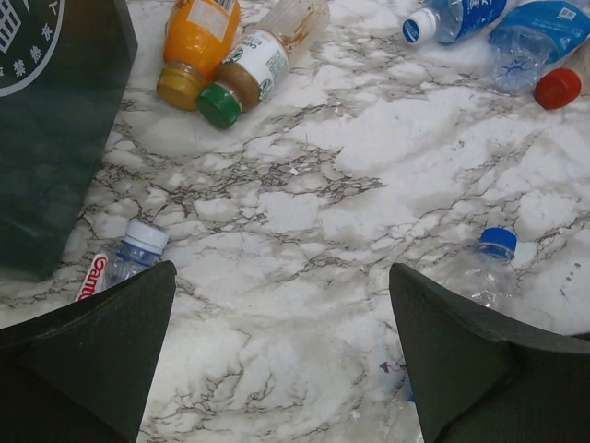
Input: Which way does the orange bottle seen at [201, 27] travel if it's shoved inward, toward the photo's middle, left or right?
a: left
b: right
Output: b
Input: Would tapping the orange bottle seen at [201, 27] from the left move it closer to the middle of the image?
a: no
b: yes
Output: b
